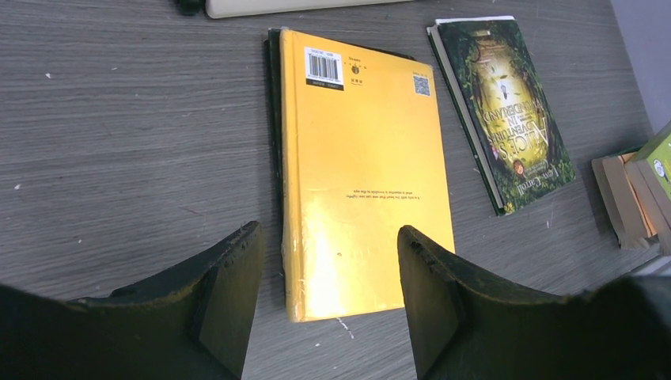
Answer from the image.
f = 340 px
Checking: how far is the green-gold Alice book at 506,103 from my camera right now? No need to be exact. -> 39cm.
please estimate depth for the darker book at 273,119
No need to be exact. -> 27cm.
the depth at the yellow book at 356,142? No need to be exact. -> 27cm.
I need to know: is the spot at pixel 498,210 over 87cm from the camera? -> No.
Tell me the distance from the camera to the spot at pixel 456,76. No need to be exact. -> 36cm.
